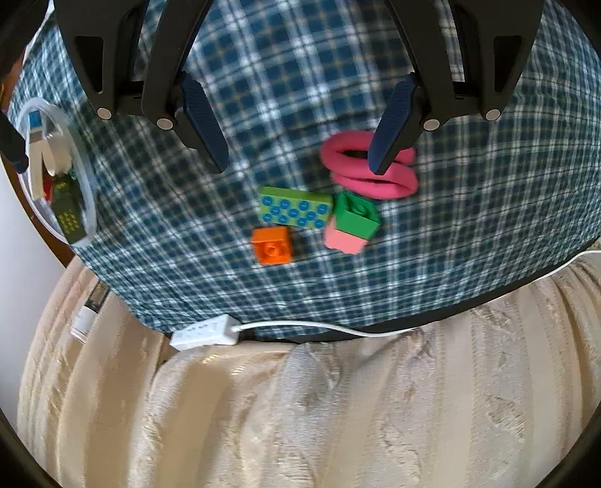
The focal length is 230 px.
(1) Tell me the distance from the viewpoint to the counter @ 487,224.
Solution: 0.205 meters
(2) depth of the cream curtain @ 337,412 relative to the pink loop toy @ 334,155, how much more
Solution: 0.075 meters
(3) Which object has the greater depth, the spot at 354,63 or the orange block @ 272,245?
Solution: the orange block @ 272,245
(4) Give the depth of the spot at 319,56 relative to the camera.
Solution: 0.124 meters
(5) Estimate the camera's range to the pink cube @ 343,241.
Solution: 0.192 meters
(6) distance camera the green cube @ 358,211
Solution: 0.179 meters
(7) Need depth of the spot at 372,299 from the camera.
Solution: 0.299 meters
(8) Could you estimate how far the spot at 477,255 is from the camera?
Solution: 0.235 meters
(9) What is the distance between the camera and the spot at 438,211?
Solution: 0.201 meters
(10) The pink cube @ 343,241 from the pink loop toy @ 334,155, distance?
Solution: 0.073 meters
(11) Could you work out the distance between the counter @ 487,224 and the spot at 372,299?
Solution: 0.183 meters
